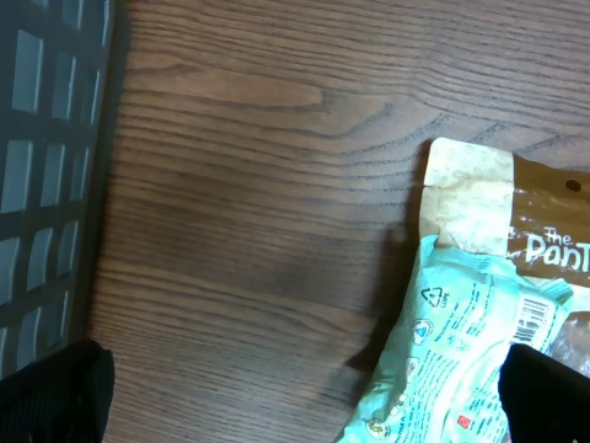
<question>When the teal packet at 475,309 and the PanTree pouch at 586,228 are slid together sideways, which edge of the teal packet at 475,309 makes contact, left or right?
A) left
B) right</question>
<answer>B</answer>
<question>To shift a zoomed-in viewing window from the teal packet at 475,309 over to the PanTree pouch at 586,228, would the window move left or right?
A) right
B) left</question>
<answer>A</answer>
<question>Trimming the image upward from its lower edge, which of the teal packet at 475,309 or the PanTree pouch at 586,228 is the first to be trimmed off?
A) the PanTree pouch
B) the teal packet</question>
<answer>B</answer>
